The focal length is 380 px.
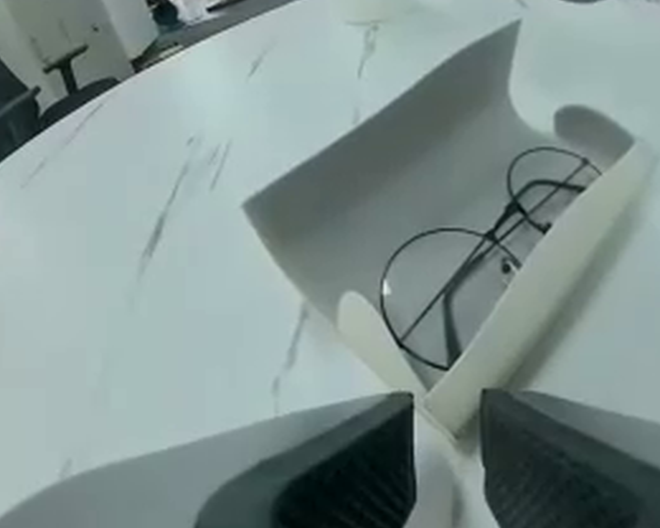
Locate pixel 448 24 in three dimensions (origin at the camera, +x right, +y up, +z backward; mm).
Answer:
(109, 244, -327)

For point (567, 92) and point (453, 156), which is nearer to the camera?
point (453, 156)

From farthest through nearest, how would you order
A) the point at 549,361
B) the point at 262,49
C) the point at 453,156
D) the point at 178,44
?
the point at 178,44, the point at 262,49, the point at 453,156, the point at 549,361

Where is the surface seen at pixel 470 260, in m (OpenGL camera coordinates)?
(0.055, 0.001, -0.143)

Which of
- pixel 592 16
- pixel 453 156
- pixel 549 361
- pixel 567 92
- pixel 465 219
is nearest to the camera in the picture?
pixel 549 361

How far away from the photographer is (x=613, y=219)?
0.135 m

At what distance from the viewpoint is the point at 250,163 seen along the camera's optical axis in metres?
0.252

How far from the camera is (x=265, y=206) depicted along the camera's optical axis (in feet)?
0.481

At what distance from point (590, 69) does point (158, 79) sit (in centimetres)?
46.4

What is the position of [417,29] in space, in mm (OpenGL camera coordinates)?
(78, 238, -336)

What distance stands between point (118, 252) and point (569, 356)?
0.249m

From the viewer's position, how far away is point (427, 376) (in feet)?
0.398

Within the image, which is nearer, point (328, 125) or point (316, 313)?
point (316, 313)

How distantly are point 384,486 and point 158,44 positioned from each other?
141.45 inches

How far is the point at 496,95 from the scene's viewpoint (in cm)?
18.0

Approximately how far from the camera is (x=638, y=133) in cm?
16.5

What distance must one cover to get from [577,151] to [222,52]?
0.428 meters

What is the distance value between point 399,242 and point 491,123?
0.091m

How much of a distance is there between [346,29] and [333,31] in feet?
0.048

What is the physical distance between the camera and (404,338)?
134mm

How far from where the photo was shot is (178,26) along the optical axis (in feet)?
9.982

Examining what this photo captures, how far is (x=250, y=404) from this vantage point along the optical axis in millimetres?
149

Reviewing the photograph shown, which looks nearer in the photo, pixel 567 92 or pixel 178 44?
pixel 567 92
